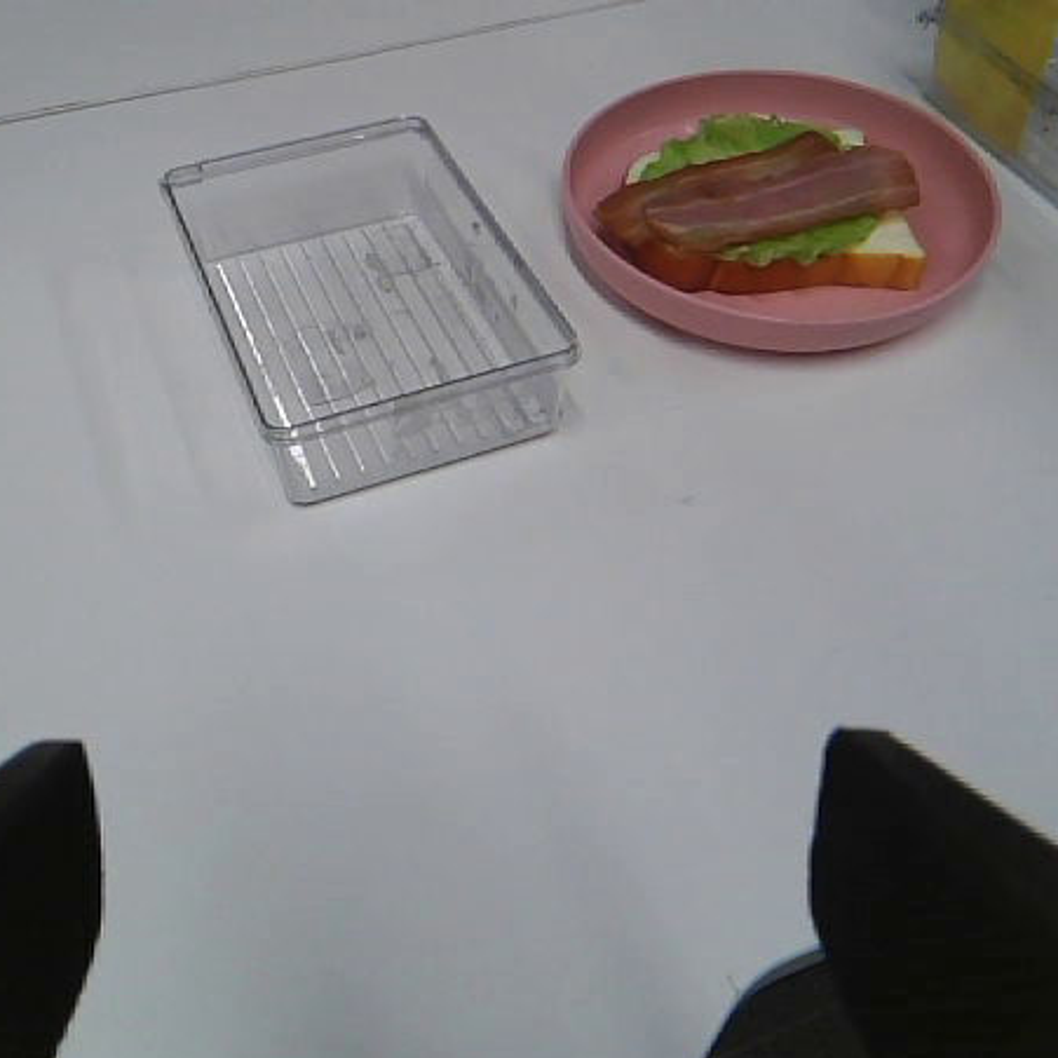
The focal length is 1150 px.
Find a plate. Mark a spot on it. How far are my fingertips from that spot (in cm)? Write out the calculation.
Where the fingertips would meet: pixel (452, 815), depth ≈ 12.1 cm
Plate: pixel (955, 221), depth ≈ 56.6 cm
Forward = object depth - fingertip depth = 56.6 - 12.1 = 44.5 cm
Right of the fingertips ≈ 24.4 cm
Down from the fingertips ≈ -17.2 cm
Distance = sqrt(forward^2 + right^2 + down^2) = sqrt(44.5^2 + 24.4^2 + (-17.2)^2) = 53.6 cm
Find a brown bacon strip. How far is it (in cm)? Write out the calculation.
Position in the image: (862, 181)
Edge pixels: (651, 229), (912, 170)
Size in pixels = sqrt((912 - 651)^2 + (229 - 170)^2) = 268 px
True size ≈ 13.3 cm
Depth = focal length * true size / size in pixels = 1150 * 13.3 / 268 = 57.1 cm
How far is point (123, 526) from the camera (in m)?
0.47
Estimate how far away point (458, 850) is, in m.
0.38
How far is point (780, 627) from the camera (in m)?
0.43
